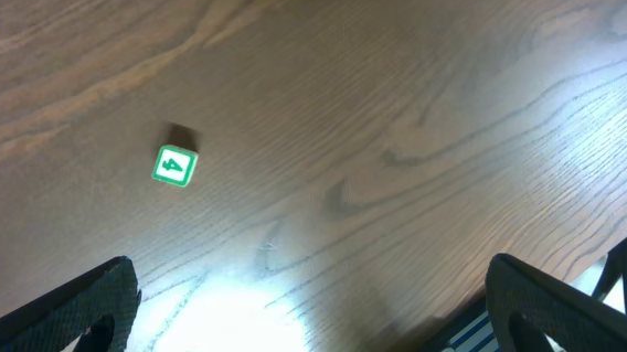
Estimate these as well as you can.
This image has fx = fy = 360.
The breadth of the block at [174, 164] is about 0.030 meters.
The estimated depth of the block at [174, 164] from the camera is 0.307 meters.
